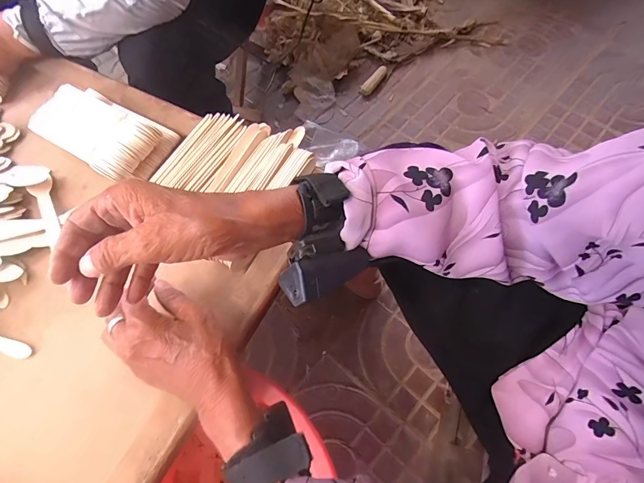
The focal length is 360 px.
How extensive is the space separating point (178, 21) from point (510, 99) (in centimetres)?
91.9

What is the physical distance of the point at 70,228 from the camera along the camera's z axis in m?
0.237

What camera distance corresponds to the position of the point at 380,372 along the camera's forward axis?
29.35 inches

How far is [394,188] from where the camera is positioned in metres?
0.262

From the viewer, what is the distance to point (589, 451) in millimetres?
317

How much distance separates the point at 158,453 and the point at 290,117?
0.883 metres

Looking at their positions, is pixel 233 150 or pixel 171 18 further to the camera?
pixel 171 18

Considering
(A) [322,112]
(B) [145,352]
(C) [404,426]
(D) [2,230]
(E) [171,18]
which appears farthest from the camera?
(A) [322,112]

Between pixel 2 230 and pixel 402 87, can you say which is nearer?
pixel 2 230

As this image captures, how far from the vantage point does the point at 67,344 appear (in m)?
0.371

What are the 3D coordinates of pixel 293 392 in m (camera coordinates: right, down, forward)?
(-0.056, 0.303, 0.725)

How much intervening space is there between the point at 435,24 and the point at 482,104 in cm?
32.4

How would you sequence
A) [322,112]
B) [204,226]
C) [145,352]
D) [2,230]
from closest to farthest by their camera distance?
[204,226], [145,352], [2,230], [322,112]

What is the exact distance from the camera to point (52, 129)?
438mm

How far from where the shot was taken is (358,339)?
775 mm

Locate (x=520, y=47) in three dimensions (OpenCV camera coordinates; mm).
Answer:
(604, -589, 1100)

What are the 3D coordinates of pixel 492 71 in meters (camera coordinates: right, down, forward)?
(0.503, -0.503, 1.067)

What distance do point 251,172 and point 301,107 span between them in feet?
2.246

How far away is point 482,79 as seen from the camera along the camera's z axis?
3.460 feet

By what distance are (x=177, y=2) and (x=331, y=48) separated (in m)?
0.613

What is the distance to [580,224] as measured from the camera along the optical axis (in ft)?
0.785

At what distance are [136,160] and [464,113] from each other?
0.898 meters
